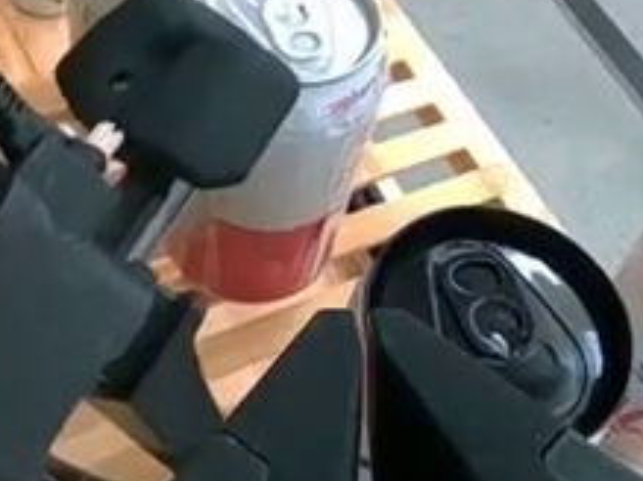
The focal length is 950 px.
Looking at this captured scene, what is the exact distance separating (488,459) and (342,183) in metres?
0.218

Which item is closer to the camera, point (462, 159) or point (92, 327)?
point (92, 327)

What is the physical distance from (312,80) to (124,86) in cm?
5.9

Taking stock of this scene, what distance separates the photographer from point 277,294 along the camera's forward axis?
33.8 cm

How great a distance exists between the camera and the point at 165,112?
216mm

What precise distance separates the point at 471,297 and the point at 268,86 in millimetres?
70

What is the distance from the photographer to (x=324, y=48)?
26.6cm

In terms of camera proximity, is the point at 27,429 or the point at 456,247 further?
the point at 456,247

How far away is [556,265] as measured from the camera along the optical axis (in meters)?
0.202

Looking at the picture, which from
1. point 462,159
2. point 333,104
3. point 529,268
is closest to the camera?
point 529,268

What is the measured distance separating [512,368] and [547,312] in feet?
0.054

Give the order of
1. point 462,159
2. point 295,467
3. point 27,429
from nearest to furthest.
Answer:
point 295,467
point 27,429
point 462,159

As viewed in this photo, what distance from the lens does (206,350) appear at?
34.1cm

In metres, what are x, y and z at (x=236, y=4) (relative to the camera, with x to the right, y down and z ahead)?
(-0.024, -0.067, 0.268)

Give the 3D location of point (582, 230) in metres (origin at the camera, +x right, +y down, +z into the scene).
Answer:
(0.450, -0.020, 1.671)

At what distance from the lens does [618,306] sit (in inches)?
7.85

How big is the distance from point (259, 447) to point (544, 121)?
1786mm

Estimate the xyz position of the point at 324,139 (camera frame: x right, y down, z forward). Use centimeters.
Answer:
(0.1, -2.8, 26.6)

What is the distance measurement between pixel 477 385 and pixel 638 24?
6.736ft

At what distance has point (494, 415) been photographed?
0.079 metres

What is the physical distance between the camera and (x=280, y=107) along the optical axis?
0.740ft

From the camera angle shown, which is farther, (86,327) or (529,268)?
(529,268)

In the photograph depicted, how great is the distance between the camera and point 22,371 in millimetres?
145
